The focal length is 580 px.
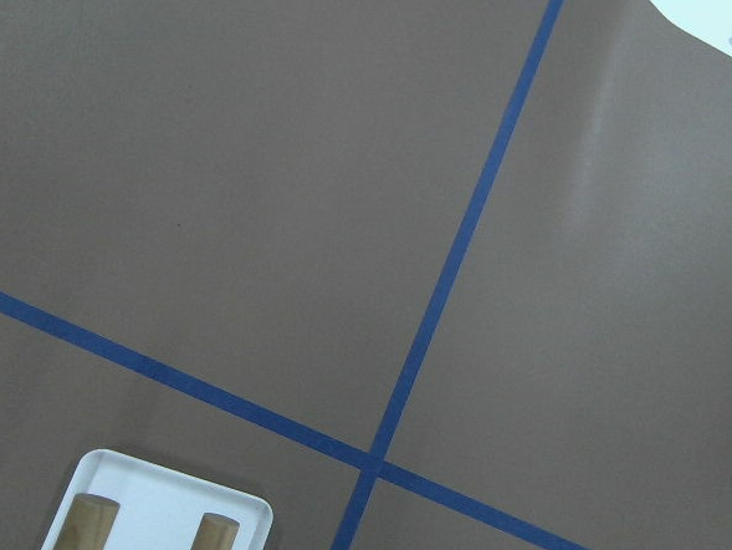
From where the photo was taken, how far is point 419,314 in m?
0.363

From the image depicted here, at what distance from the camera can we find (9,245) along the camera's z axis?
0.328 meters

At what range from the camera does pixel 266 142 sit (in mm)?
369

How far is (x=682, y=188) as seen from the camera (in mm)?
421

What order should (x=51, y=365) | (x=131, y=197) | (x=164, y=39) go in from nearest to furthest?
(x=51, y=365) → (x=131, y=197) → (x=164, y=39)

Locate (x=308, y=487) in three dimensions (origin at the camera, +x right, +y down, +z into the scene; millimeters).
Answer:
(-32, 121, 329)

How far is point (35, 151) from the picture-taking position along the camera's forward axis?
1.121 feet

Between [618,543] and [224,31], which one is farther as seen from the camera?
[224,31]

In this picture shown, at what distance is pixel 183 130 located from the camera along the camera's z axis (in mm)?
361

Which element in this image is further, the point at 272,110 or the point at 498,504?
the point at 272,110

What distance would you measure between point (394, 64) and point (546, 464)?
0.926ft

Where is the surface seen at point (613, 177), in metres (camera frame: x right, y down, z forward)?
(0.177, -0.070, 0.412)

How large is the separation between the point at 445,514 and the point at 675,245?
0.815ft

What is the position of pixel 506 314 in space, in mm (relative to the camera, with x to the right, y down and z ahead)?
(91, 25, 374)

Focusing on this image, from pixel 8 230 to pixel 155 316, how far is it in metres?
0.095

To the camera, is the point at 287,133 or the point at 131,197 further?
the point at 287,133

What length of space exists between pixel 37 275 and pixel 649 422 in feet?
1.267

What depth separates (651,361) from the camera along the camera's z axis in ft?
1.268

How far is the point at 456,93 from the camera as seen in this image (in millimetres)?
403

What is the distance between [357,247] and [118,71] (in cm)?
18.4

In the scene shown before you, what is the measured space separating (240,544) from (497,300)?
0.690ft

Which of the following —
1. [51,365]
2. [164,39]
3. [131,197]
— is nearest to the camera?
[51,365]

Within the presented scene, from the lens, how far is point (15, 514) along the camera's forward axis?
0.300m
